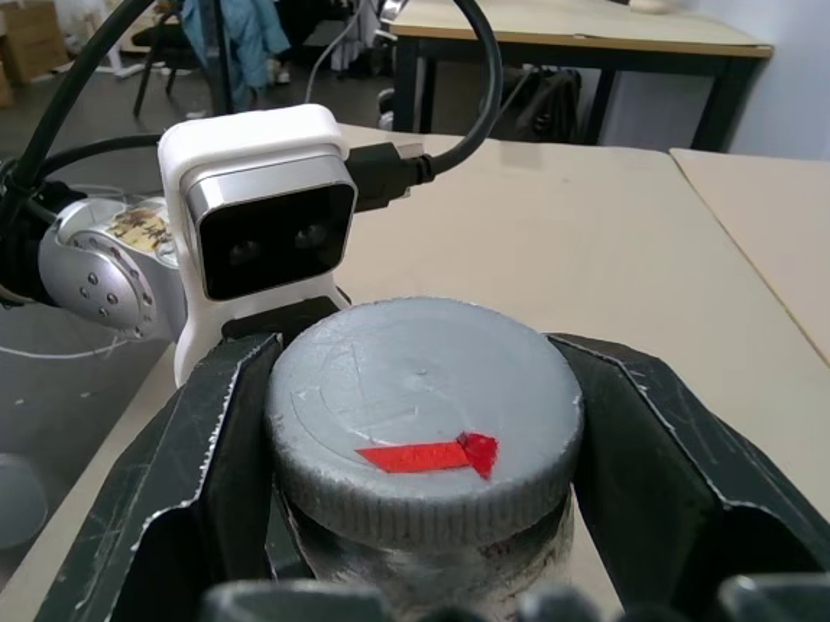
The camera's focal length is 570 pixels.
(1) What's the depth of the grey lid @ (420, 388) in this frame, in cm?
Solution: 8.2
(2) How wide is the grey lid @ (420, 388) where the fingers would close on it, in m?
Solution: 0.043
